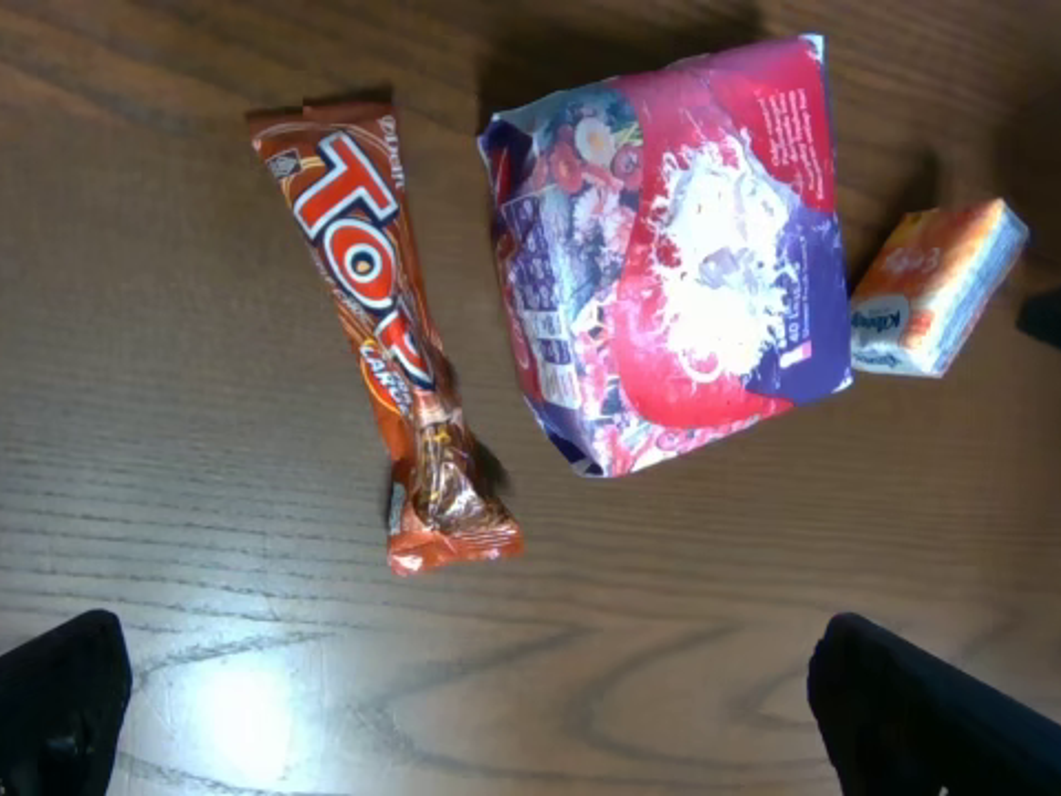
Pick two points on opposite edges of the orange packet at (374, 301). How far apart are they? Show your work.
True span ≈ 17.1 cm
Edge pixels: (316, 106), (453, 561)
Span in pixels = √((453 - 316)² + (561 - 106)²) = 475 px
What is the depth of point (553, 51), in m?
0.274
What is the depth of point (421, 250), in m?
0.272
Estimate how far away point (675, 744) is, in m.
0.355
